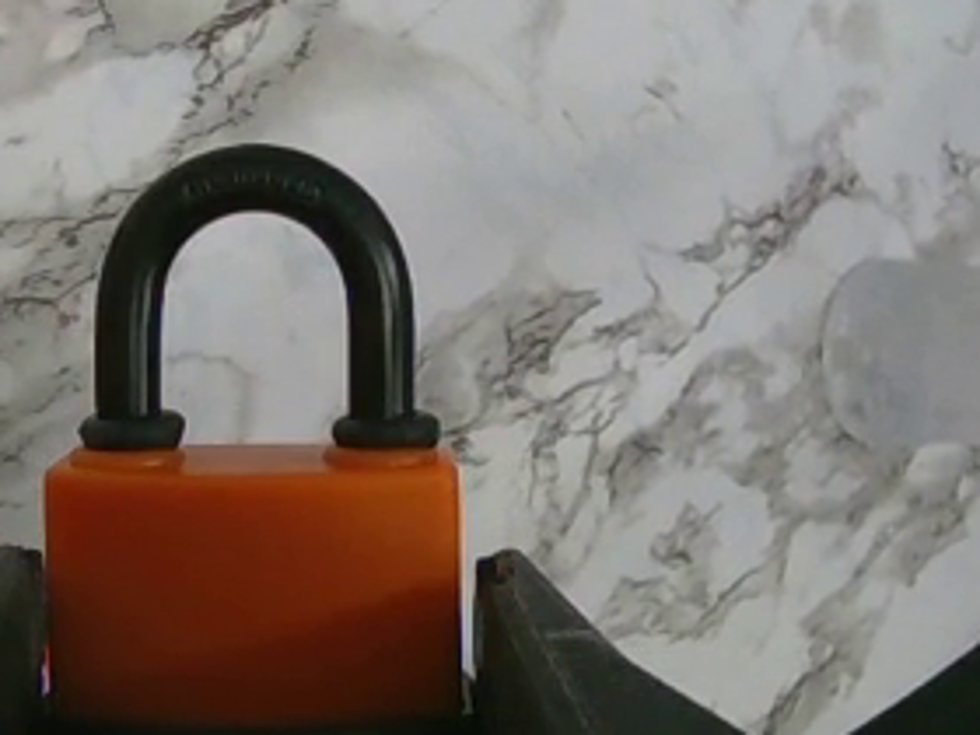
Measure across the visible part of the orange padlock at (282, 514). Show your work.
Actual size ≈ 4.0 cm
Edge pixels: (47, 514), (460, 514)
Size in pixels = 460 - 47 = 413 px
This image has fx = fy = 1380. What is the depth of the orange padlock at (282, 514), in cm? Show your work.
Distance = focal length · actual size / size in pixels = 1380 · 4.0 / 413 = 13.4 cm
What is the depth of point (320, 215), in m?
0.136
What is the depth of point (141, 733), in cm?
13.3
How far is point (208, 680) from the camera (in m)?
0.134
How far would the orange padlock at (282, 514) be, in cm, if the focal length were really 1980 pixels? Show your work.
Distance = focal length · actual size / size in pixels = 1980 · 4.0 / 413 = 19.2 cm
